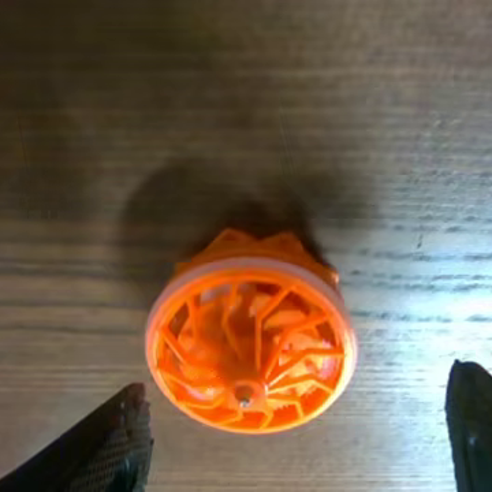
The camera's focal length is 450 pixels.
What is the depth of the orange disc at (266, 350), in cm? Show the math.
Real span ≈ 4.9 cm
Endpoints: (183, 267), (325, 409)
Span in the image = sqrt((325 - 183)^2 + (409 - 267)^2) = 201 px
Depth = focal length * real span / span in the image = 450 * 4.9 / 201 = 11.0 cm
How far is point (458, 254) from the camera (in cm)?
11.9
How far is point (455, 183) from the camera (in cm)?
11.1
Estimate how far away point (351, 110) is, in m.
0.105
